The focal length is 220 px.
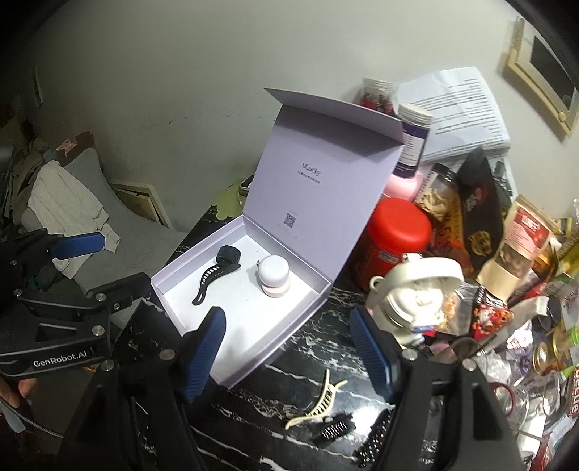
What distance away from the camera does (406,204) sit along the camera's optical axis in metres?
0.305

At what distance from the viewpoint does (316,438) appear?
23.6cm

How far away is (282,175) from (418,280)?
0.870 feet

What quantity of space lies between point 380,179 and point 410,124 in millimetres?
111

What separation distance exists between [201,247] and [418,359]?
0.395 meters

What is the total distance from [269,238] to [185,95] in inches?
18.26

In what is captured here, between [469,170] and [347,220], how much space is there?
23.1 centimetres

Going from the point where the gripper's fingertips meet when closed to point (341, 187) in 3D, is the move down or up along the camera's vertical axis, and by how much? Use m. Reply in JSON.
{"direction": "up", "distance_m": 0.124}

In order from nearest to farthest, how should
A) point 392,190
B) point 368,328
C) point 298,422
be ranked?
point 368,328
point 298,422
point 392,190

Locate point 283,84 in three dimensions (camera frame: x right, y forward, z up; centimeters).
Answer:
(-1.0, 37.3, 34.7)

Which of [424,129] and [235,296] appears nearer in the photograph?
[424,129]

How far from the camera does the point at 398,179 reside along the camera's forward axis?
0.326 m

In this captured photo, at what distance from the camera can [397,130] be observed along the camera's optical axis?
212mm

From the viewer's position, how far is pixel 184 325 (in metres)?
0.346

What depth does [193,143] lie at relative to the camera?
56.5 cm

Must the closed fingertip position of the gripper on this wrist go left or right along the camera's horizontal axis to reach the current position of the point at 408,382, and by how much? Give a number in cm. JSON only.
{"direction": "right", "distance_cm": 4.1}

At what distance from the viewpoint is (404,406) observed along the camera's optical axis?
0.049 metres

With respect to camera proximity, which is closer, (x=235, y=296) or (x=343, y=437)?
(x=343, y=437)

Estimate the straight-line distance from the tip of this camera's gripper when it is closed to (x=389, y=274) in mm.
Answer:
133

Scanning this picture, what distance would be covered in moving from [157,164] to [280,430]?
869mm

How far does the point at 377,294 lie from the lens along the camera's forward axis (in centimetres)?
25.6

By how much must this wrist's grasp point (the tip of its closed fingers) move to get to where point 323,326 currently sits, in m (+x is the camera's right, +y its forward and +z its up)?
(0.058, 0.223, -0.091)

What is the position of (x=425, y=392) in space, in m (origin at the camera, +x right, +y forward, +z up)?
(0.046, 0.052, -0.047)

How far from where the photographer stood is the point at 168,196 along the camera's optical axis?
31.74 inches

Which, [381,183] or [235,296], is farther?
[235,296]

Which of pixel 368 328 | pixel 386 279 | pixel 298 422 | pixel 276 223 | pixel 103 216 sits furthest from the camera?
pixel 103 216

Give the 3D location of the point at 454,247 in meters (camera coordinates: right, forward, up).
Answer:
(0.221, 0.235, 0.004)
